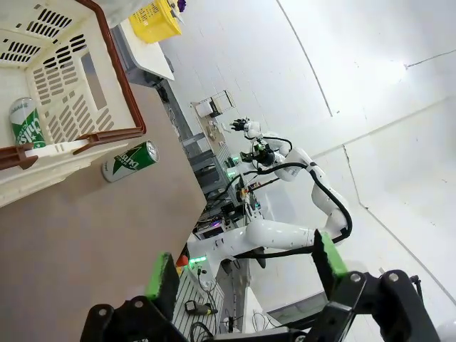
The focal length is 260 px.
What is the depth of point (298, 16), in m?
3.88
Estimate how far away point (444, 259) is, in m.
2.13
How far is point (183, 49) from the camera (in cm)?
446.0
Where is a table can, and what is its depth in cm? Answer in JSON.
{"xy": [130, 159], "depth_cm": 53.8}
